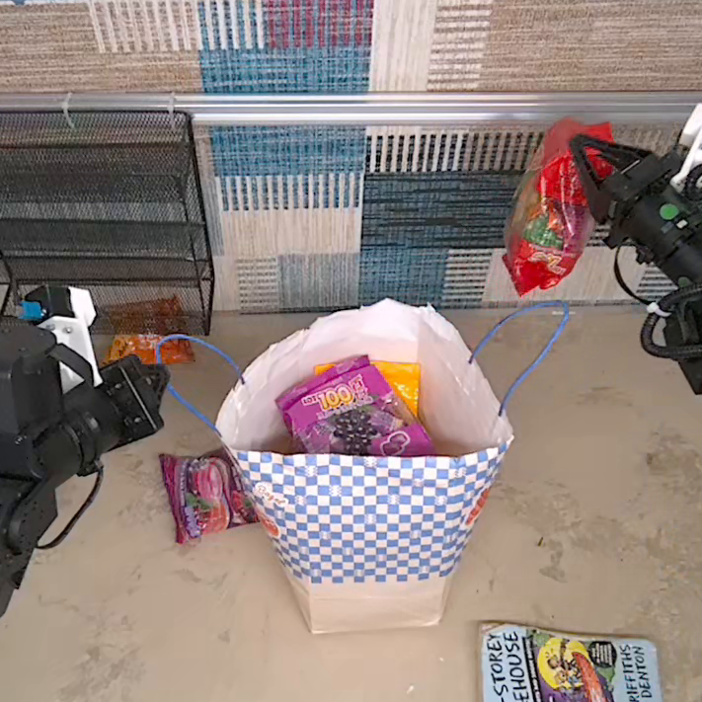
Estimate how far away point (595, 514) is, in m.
1.004
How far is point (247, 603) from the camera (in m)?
0.932
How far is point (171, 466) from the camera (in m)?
1.018
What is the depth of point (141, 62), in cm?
93.6
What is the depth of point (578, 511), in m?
1.009
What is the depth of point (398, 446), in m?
0.848
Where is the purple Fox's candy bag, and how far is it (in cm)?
(206, 498), 98.0 cm
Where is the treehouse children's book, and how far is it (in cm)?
(545, 689), 83.0 cm
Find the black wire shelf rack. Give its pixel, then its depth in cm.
(109, 206), 111.7 cm
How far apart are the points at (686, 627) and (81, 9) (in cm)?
103.0
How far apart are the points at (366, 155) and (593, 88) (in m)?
0.311
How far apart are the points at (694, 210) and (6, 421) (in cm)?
60.4
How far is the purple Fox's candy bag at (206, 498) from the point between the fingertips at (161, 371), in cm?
31.0
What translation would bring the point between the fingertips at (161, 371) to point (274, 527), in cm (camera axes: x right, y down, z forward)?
10.5, 16.2, 7.3
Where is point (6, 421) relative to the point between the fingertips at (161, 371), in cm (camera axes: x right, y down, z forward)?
-6.1, 3.8, -21.6
